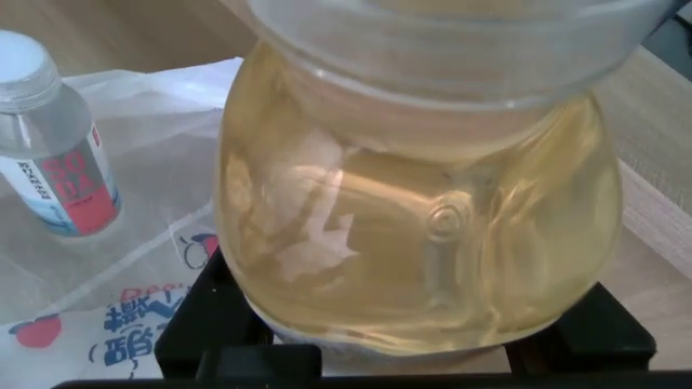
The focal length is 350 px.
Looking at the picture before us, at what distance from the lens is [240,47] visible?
515 mm

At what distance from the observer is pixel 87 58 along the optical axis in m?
0.415

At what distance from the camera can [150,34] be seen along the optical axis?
46.8 centimetres

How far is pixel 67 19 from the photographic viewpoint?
1.424 ft

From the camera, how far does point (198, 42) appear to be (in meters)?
0.490

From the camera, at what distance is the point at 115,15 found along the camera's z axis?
0.463 m
